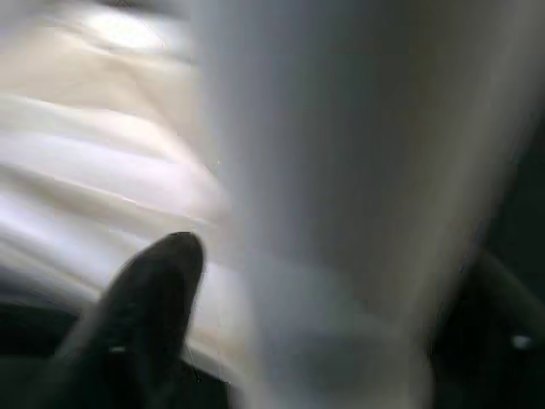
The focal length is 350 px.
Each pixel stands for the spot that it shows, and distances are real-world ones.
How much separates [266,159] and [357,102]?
21 mm

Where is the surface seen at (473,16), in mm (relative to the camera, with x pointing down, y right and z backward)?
(-36, 39, -67)

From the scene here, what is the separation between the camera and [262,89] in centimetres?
6.6

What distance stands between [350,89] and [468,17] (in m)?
0.03

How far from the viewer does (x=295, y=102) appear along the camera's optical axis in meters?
0.06

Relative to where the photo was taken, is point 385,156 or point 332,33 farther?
point 385,156

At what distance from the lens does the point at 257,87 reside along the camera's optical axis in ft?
0.22

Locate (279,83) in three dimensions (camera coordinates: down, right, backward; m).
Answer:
(-0.020, 0.001, -0.060)

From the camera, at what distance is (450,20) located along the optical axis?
73 mm

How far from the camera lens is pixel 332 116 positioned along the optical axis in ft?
0.23

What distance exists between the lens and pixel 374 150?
76 mm

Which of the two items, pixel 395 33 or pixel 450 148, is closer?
pixel 395 33

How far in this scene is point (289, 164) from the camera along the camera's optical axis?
74 mm

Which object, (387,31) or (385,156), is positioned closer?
(387,31)

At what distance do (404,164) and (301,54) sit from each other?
0.04 metres

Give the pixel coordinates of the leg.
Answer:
[341, 214]

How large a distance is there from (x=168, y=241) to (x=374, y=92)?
61 millimetres

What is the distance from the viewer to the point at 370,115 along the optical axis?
0.222 ft
